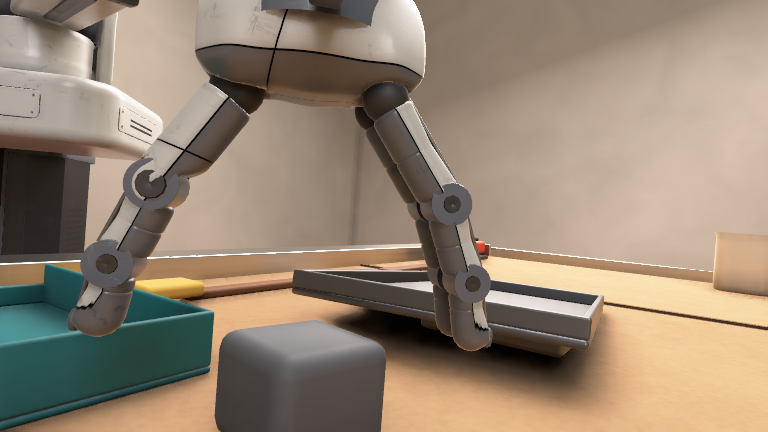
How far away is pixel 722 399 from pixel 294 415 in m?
0.274

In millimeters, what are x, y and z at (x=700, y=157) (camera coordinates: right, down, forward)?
(1514, -280, 2252)

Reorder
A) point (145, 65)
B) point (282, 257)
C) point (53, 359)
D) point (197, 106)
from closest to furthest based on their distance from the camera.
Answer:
point (197, 106)
point (53, 359)
point (282, 257)
point (145, 65)

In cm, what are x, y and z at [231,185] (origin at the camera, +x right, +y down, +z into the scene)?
(-81.1, -16.2, 250.3)

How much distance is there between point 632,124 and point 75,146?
8.135ft

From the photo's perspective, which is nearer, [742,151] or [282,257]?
[282,257]

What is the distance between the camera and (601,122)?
2.501 meters

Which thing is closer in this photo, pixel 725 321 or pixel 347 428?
pixel 347 428

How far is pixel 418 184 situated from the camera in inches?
7.49

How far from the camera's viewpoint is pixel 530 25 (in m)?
2.731

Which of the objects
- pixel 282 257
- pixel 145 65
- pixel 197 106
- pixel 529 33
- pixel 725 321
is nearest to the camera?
pixel 197 106

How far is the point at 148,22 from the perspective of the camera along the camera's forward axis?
2079mm

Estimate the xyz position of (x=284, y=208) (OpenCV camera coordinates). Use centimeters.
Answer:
(-59.9, -4.5, 283.3)

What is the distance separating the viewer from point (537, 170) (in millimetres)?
2679

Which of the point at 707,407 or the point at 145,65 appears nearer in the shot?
the point at 707,407

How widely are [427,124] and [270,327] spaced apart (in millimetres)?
2971

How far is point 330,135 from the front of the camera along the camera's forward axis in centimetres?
313.5

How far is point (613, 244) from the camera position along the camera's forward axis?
2448 mm

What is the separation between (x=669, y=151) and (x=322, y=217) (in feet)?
6.605

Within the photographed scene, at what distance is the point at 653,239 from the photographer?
234.8cm

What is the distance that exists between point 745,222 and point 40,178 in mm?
2614

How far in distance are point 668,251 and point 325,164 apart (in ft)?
6.636

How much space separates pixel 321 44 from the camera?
172mm
